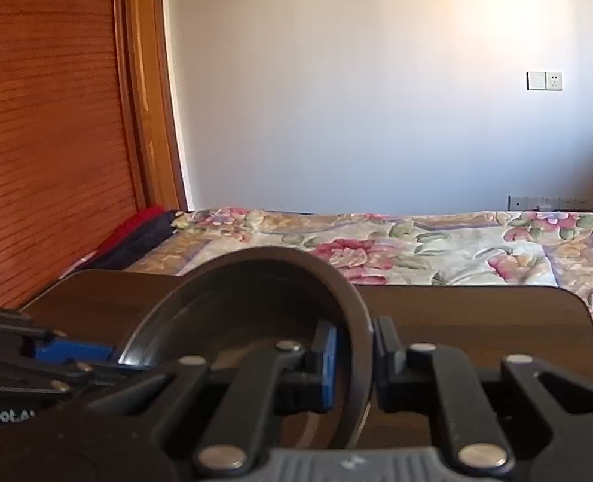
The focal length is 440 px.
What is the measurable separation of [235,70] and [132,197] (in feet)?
3.592

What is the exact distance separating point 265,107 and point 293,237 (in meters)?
1.066

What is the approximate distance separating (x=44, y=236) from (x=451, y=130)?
5.597ft

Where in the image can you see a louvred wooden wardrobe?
[12, 100]

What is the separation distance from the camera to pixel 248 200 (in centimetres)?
243.2

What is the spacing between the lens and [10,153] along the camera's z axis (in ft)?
3.090

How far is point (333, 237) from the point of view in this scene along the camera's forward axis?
132.8 cm

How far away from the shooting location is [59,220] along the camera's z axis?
44.13 inches

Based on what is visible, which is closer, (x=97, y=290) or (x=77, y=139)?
(x=97, y=290)

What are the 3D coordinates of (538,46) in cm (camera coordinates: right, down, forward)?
(105.0, -86.5, 161.8)

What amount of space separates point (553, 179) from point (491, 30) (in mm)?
750

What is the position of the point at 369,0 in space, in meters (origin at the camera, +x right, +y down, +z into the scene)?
(0.310, -1.117, 1.827)

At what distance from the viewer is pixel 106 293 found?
21.18 inches

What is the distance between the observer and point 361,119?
204.8 centimetres

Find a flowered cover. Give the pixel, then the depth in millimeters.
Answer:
(412,244), 1225 millimeters

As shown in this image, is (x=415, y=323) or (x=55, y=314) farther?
(x=55, y=314)

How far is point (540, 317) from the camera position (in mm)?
361

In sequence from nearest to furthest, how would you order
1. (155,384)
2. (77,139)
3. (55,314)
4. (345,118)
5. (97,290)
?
(155,384), (55,314), (97,290), (77,139), (345,118)

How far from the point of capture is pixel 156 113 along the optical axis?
88.70 inches

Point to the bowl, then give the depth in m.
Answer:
(244, 304), 0.194 m
